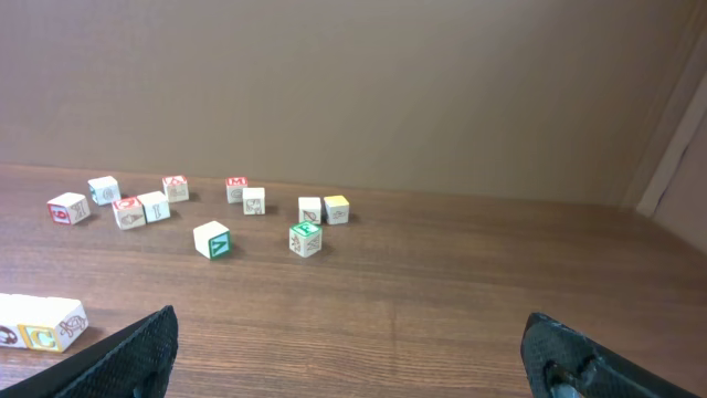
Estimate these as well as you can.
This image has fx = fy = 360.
Which direction, right or left as seen in the image, should the bee cube at (x=305, y=232) be nudged to get it closer to the pale block at (x=156, y=203)?
A) left
B) right
A) left
If the bee cube at (x=305, y=232) and the airplane cube at (x=70, y=210) traded places in a tray, with the bee cube at (x=305, y=232) moving to where the airplane cube at (x=70, y=210) is, which way in the image would the bee cube at (x=305, y=232) move, right or left?
A) right
B) left
B) left
